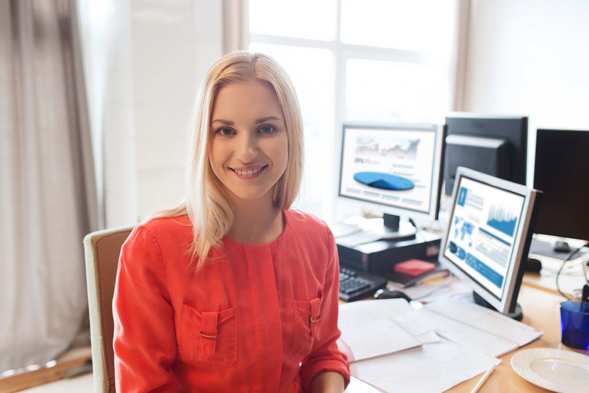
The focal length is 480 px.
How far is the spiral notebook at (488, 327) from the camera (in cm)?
132.4
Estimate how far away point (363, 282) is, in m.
1.617
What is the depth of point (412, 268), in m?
1.734
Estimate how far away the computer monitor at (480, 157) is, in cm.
171.9
